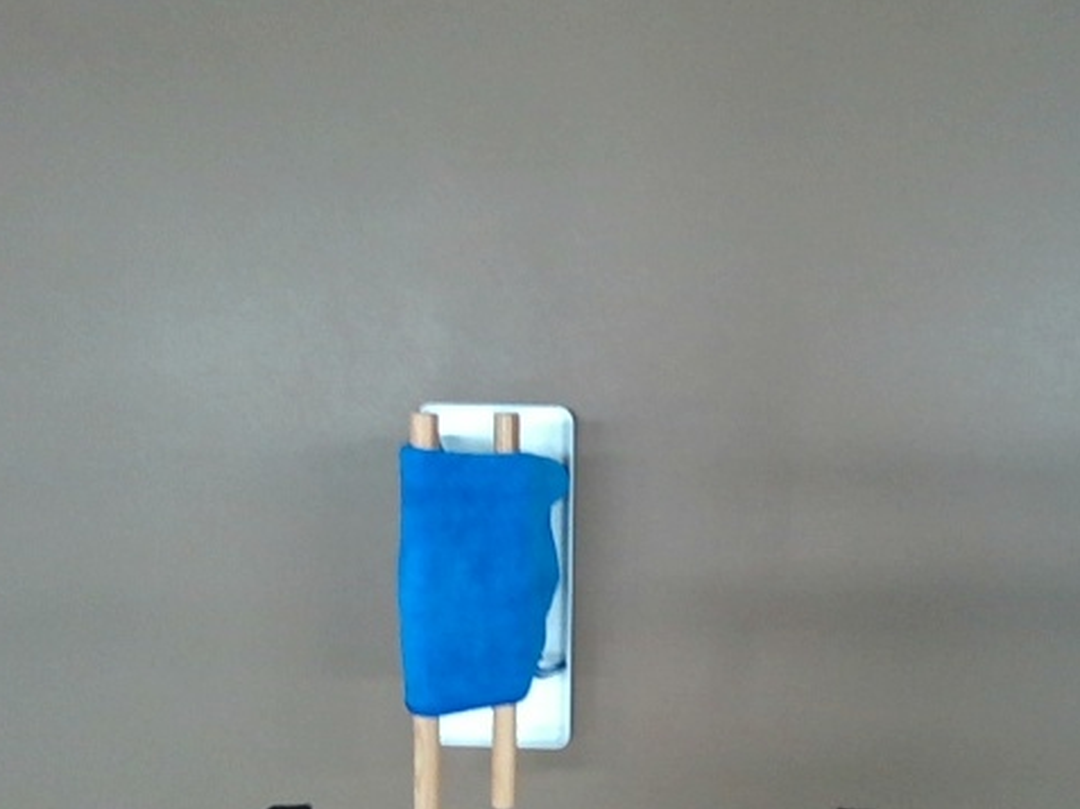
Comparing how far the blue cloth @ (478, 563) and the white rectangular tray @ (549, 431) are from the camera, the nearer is the blue cloth.
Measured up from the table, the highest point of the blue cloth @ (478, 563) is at 14cm.
